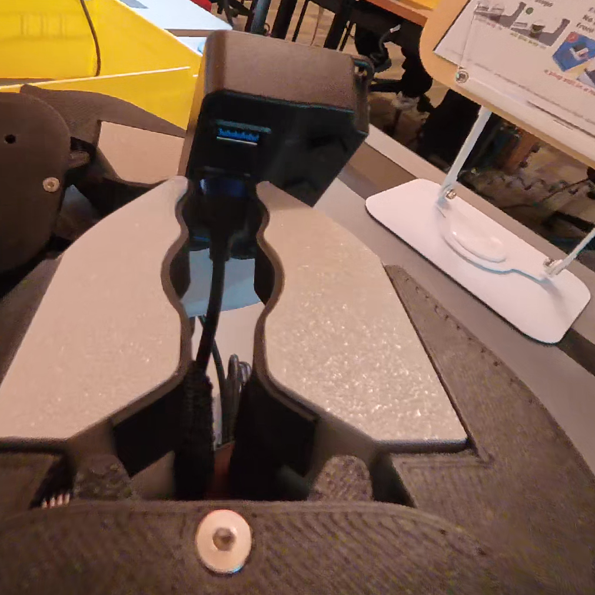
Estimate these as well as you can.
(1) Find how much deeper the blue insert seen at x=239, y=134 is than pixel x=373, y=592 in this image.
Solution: 6.4 cm
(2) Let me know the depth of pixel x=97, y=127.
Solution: 17.0 cm
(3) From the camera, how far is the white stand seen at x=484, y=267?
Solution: 53.4 cm
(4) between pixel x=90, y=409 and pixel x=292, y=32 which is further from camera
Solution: Pixel x=292, y=32
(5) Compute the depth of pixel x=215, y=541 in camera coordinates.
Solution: 5.7 cm
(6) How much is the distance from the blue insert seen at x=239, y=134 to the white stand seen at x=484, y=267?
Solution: 46.2 cm
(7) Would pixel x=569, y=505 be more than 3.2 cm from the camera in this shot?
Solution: Yes
